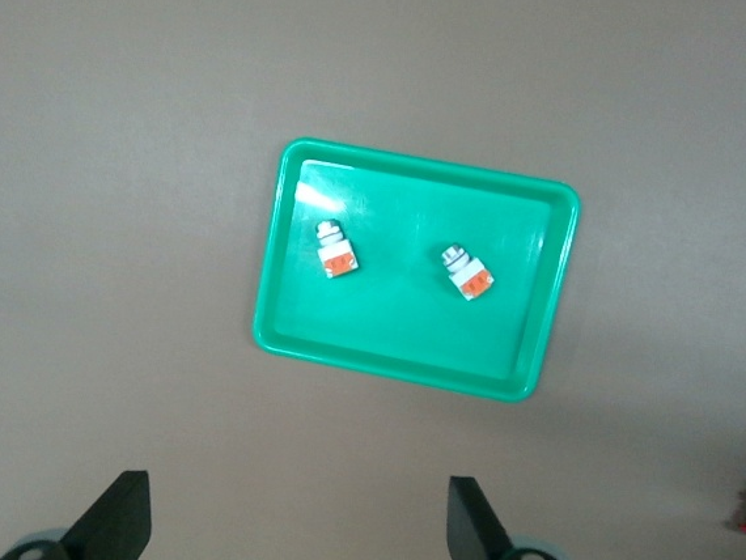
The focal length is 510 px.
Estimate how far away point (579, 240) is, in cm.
58.0
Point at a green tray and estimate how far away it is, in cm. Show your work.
Position in the image: (393, 318)
Opposite edges: (267, 244), (558, 296)
Apparent span = sqrt((558 - 267)^2 + (296 - 244)^2) = 296 px
True span: about 33.8 cm
Depth = focal length * true span / apparent span = 510 * 33.8 / 296 = 58.2 cm
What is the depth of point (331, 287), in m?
0.61
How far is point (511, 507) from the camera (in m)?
0.63
